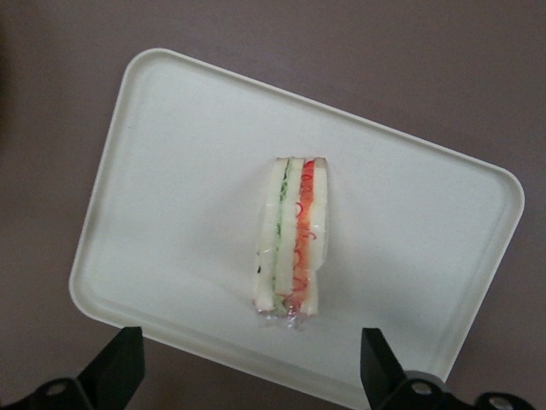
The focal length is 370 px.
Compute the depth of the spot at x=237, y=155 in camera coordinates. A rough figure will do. Maybe 35 centimeters.
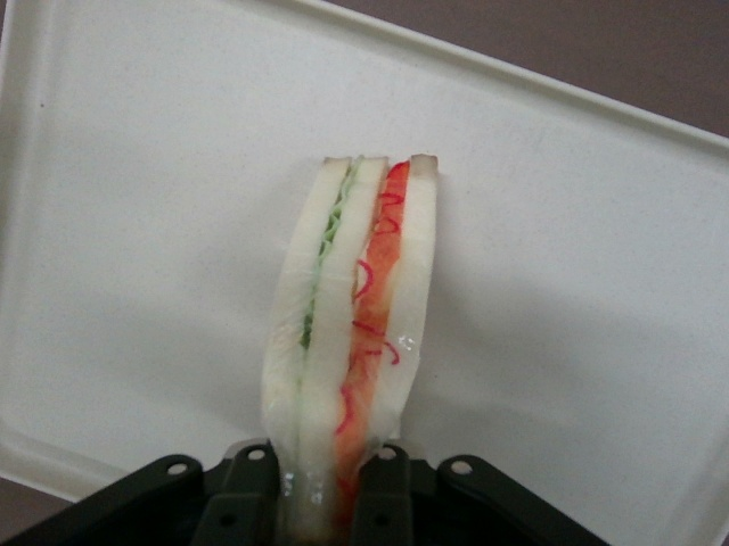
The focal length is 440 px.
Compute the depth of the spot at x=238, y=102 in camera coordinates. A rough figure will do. Maybe 20 centimeters.
